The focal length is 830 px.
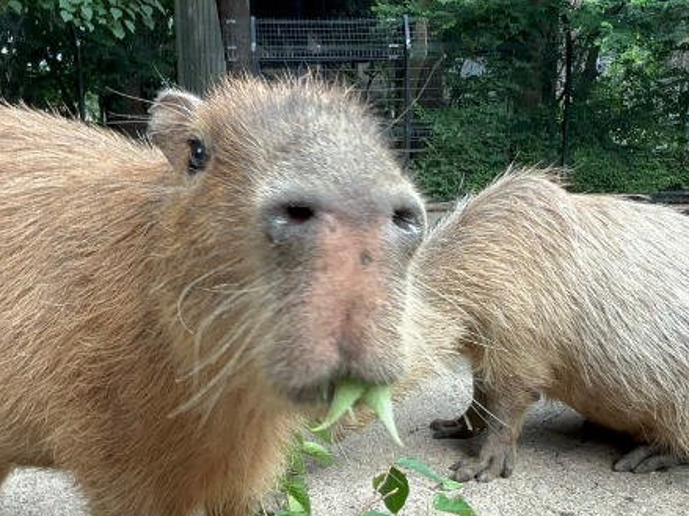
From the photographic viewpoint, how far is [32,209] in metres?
1.94

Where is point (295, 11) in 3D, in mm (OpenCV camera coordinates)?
(-669, -3256, 11236)

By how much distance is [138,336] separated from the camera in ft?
5.36

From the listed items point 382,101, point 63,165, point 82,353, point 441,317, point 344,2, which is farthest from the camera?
point 344,2

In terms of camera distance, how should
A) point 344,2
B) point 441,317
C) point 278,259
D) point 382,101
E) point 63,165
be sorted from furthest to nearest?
point 344,2, point 382,101, point 441,317, point 63,165, point 278,259

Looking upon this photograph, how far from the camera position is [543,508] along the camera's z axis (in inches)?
103

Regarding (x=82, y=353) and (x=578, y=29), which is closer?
(x=82, y=353)

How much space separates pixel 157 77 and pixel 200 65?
2.07 m

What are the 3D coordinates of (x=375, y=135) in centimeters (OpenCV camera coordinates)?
(5, -22, 153)

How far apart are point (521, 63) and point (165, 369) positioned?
31.1ft

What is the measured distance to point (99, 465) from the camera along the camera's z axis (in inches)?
66.2

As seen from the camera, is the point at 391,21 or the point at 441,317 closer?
the point at 441,317

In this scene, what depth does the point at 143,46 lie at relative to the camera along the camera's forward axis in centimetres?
1053

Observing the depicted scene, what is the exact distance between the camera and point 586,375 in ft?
9.57

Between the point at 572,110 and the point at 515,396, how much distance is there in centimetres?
819

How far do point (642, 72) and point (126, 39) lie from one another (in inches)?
249

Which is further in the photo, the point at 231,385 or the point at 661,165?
the point at 661,165

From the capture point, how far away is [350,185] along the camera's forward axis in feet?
4.17

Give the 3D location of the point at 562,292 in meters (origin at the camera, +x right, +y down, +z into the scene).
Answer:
(0.74, 0.12, 2.90)

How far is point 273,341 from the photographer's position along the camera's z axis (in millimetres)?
1197

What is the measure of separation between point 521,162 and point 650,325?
7886 millimetres

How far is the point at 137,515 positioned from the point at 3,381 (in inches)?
17.3

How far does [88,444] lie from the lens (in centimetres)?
170
